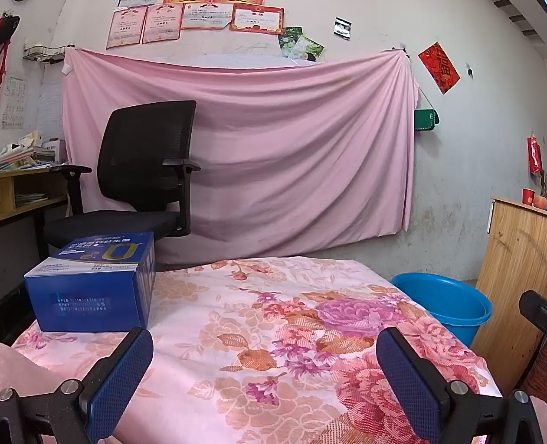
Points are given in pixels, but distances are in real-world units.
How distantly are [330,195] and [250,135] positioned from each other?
492 millimetres

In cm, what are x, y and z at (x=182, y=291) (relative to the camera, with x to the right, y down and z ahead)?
(-13.1, 9.8, 36.1)

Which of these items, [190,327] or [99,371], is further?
[190,327]

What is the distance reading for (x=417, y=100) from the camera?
4.457ft

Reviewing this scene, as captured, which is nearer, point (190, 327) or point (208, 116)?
point (190, 327)

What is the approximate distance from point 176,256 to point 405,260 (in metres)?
1.40

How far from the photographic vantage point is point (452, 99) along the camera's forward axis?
1.46m

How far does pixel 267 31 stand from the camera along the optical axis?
117.0 centimetres

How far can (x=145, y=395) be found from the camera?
0.15 m

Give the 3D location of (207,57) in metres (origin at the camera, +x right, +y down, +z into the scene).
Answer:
(-0.316, -0.853, 1.142)

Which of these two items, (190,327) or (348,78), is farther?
(348,78)

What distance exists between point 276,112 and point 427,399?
51.50 inches

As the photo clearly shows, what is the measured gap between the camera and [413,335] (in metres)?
0.27

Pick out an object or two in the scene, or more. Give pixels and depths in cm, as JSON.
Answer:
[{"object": "pink floral cloth", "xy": [260, 351], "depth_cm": 23.8}, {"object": "black office chair", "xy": [142, 177], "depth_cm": 102.3}, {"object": "blue cardboard box", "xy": [93, 285], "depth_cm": 22.6}, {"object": "blue bucket", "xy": [444, 303], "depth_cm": 59.7}, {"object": "pink hanging sheet", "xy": [282, 156], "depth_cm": 125.7}]

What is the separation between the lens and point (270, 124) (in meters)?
1.24

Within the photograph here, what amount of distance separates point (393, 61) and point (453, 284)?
1.38 m

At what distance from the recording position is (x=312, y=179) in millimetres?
1326

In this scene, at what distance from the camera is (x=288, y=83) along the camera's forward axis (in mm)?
1199
